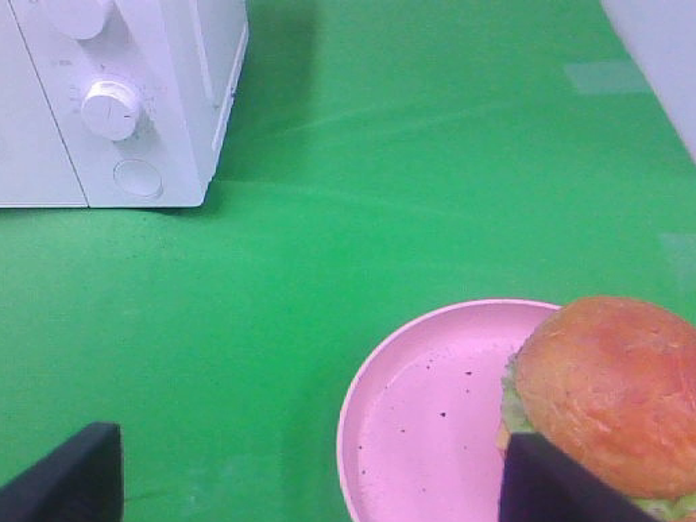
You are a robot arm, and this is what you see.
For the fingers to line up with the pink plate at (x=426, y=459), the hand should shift 6.6 centimeters right.
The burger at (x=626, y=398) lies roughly 23.5 centimeters from the fingertips.
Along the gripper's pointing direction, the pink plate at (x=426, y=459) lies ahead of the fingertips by 22.5 centimeters.
